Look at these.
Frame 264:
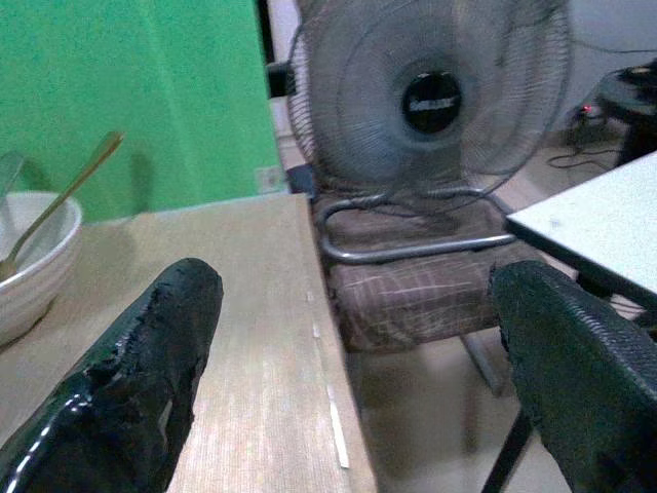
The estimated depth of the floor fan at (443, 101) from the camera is 63.0 cm.
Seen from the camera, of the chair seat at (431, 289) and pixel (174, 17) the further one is the chair seat at (431, 289).
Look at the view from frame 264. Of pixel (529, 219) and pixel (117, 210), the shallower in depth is pixel (529, 219).
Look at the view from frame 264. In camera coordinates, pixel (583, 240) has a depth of 33.0 cm.
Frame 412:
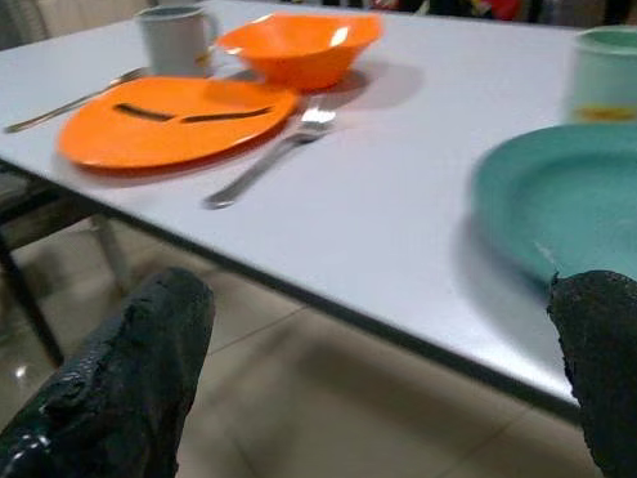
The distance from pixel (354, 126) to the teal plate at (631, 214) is 24.8 cm.
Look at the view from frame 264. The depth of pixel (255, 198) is 42.9 cm.
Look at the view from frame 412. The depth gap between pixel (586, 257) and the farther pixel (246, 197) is 10.4 cm.
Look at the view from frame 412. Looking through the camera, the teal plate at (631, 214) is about 31.7 cm away.
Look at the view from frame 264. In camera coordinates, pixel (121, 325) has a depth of 6.9 cm.
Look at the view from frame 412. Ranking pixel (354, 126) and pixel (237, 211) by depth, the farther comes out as pixel (354, 126).
